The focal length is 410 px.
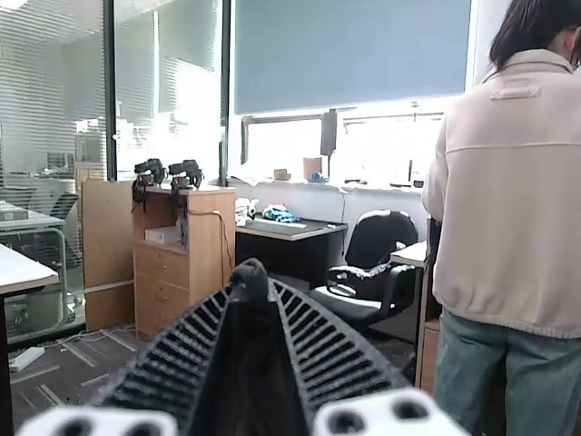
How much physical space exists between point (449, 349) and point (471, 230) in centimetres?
34.3

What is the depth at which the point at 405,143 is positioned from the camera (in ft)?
8.043

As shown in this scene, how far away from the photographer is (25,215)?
2.411 m

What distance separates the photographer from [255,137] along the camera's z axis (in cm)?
325.0

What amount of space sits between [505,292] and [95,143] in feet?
8.012

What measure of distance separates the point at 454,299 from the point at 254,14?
2.523 metres

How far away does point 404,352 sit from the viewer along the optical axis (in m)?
2.396

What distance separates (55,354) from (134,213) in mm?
887

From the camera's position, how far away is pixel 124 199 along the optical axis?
255.8cm

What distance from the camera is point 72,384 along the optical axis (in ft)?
6.629

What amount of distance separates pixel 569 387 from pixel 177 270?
177.9 cm

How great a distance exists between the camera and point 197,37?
300.5cm

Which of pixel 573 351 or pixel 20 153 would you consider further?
pixel 20 153

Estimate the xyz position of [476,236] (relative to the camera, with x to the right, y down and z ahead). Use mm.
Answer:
(478, 54, 1020)

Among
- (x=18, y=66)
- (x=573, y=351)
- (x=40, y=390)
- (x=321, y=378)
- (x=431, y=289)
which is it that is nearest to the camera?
(x=321, y=378)

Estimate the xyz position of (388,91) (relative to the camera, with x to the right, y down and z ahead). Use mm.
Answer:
(608, -695, 2341)

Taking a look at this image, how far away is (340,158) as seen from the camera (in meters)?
2.736

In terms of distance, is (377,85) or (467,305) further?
(377,85)

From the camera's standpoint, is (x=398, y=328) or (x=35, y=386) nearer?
(x=35, y=386)

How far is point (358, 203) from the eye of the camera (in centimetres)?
267.3

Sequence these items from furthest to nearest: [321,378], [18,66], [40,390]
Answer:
1. [18,66]
2. [40,390]
3. [321,378]

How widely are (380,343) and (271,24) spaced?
2.193m

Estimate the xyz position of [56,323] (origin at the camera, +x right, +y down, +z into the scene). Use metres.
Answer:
(-1.386, 0.674, 2.567)
